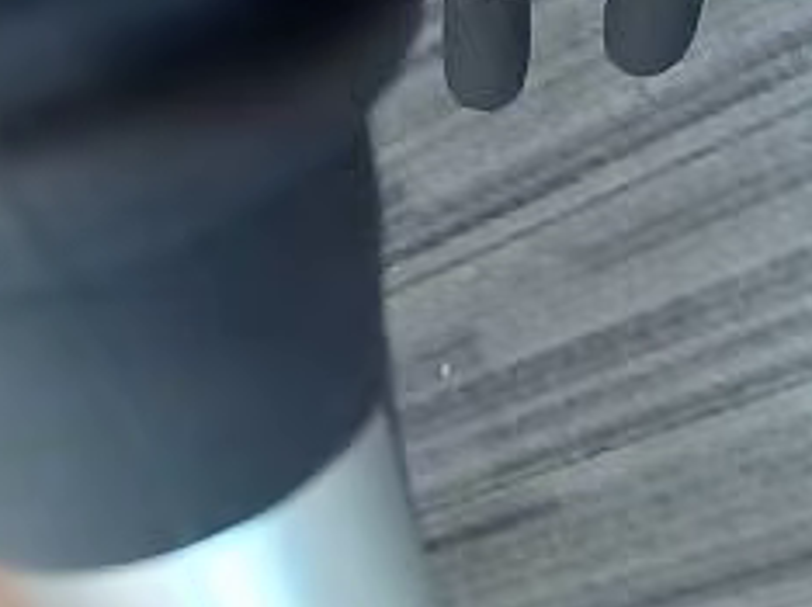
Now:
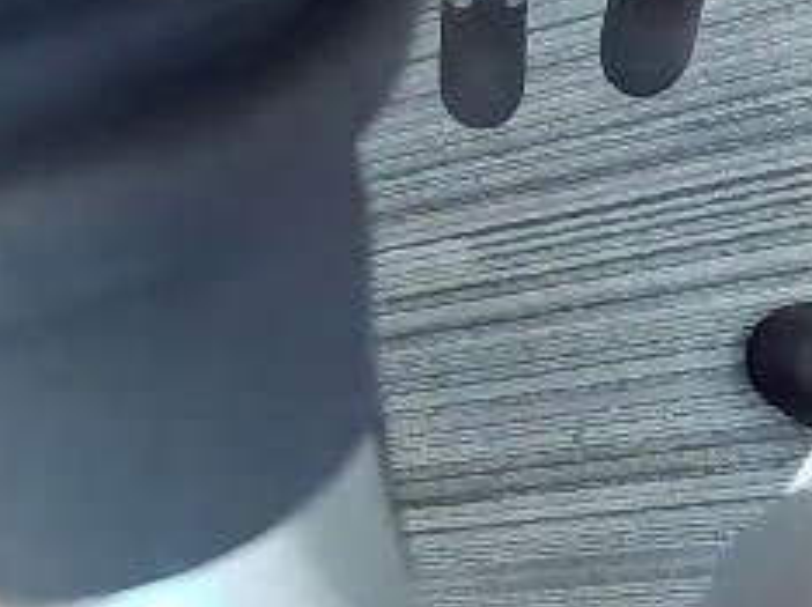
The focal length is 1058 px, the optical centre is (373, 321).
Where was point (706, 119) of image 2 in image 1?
out of view
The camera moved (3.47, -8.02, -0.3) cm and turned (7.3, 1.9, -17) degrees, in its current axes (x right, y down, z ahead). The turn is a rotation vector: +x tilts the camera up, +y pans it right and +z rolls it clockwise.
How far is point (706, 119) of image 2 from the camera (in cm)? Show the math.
Same point in image 1: out of view, so can't triangulate
Depth ~ 59.4 cm
